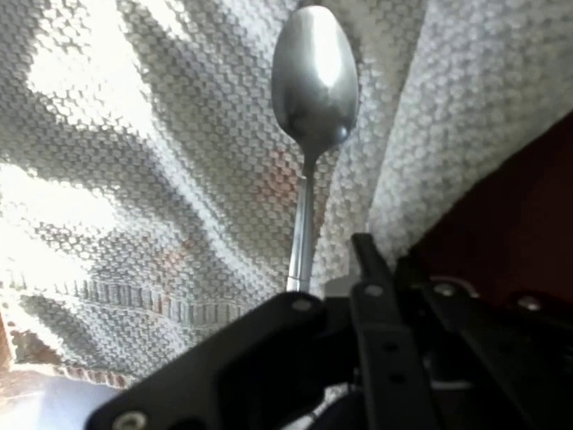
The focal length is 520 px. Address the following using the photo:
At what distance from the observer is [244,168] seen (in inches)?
8.36

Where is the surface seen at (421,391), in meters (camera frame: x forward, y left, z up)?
(0.085, -0.022, -0.029)

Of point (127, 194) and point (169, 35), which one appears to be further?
point (127, 194)

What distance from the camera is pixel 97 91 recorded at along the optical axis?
0.21 meters

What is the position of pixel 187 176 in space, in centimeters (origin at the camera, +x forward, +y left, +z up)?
(21.8, 4.2, 1.7)

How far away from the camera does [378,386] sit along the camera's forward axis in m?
0.09

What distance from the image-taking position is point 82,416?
0.32 metres

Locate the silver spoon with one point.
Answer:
(315, 83)

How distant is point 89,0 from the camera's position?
0.623 feet

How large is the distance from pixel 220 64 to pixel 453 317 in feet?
0.42

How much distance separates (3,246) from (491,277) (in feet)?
0.76

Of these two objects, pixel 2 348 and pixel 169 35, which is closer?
pixel 169 35

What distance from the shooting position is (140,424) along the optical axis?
0.279 ft

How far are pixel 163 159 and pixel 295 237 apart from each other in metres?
0.06

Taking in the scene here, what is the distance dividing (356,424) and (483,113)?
9.9 centimetres

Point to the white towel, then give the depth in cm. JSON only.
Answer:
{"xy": [187, 165], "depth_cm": 21.6}

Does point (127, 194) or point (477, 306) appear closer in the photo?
point (477, 306)

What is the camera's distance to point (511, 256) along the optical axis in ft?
0.70

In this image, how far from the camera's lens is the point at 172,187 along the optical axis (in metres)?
0.22
